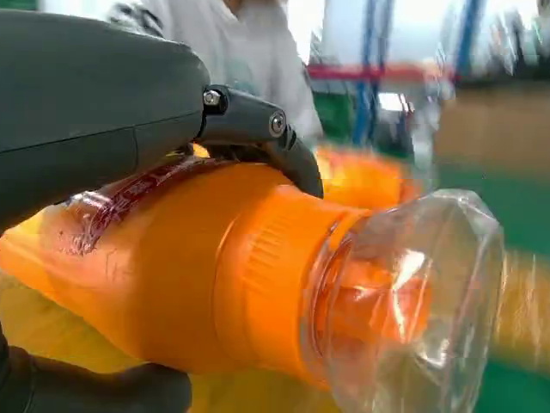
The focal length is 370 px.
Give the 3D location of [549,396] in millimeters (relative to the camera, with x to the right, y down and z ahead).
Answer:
(147, 102, 206)

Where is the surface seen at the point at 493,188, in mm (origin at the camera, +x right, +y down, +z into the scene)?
(300, -24, 528)

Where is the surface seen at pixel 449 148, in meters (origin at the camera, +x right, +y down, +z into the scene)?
(0.284, -0.095, 0.621)

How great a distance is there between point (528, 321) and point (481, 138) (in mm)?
413

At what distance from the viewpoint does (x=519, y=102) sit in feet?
1.853

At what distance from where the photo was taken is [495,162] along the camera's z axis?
0.597 metres

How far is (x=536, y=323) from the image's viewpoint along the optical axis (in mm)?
256

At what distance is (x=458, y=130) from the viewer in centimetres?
60.7

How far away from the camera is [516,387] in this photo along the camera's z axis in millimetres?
210

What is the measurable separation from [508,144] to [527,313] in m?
0.402

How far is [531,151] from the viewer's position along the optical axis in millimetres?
572

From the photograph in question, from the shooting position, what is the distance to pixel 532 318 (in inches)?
10.22

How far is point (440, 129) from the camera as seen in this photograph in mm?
621

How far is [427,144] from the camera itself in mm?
641

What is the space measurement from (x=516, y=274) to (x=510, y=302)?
4.7 cm

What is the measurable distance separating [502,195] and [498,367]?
0.341 meters
